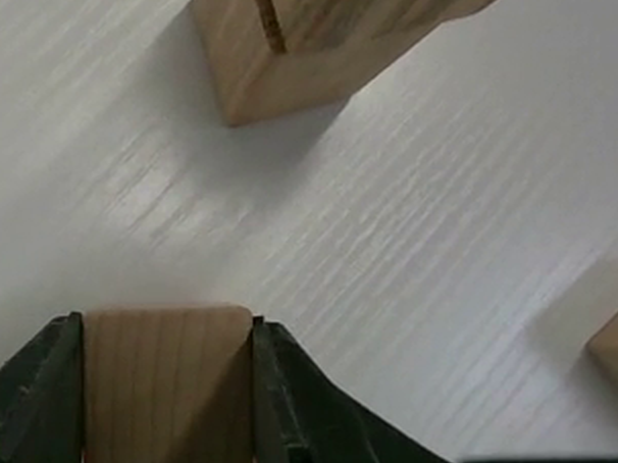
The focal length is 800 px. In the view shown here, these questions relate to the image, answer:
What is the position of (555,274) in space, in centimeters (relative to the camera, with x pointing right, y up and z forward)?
(5.4, -1.0, 18.5)

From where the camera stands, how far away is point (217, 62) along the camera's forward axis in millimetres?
158

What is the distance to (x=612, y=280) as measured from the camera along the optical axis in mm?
187

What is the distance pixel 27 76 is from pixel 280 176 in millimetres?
57

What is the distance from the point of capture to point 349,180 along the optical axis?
176 mm

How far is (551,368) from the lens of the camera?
18.3 cm

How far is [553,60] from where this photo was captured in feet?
0.617

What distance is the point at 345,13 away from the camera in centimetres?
9.7

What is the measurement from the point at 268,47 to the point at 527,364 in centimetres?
10.2

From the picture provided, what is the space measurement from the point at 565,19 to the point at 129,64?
0.325 feet

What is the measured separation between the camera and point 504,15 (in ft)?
0.611

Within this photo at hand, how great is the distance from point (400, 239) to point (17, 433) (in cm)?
10.5

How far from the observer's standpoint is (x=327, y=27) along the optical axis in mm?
101

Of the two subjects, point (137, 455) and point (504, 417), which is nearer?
point (137, 455)

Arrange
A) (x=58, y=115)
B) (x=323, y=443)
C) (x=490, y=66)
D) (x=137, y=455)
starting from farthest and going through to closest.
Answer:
(x=490, y=66)
(x=58, y=115)
(x=137, y=455)
(x=323, y=443)

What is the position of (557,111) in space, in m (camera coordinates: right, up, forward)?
(0.055, 0.027, 0.187)

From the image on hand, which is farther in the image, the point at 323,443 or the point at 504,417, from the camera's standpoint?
the point at 504,417

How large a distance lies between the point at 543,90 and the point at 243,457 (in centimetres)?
10.7

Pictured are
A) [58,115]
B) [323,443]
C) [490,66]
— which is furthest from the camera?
[490,66]

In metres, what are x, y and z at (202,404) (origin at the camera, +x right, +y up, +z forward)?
(-0.018, -0.030, 0.137)

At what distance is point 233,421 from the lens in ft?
0.453

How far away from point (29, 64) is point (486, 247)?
0.106m
